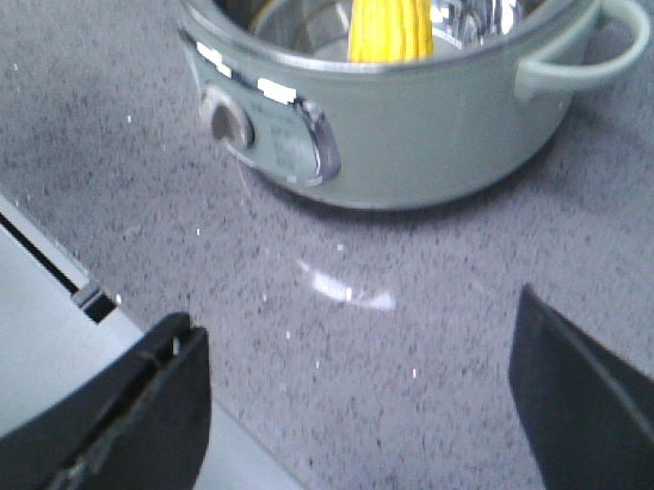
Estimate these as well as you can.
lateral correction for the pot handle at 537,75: right
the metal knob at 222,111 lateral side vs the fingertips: left
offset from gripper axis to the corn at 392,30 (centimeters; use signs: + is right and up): [2.2, 3.8]
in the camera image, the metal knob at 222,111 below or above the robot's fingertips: above
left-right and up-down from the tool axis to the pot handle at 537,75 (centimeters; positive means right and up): [8.5, 2.5]
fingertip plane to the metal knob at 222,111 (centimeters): 20.7
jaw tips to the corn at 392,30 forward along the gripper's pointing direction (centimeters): 25.3
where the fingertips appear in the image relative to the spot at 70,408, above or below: above
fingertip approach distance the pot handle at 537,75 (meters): 0.177
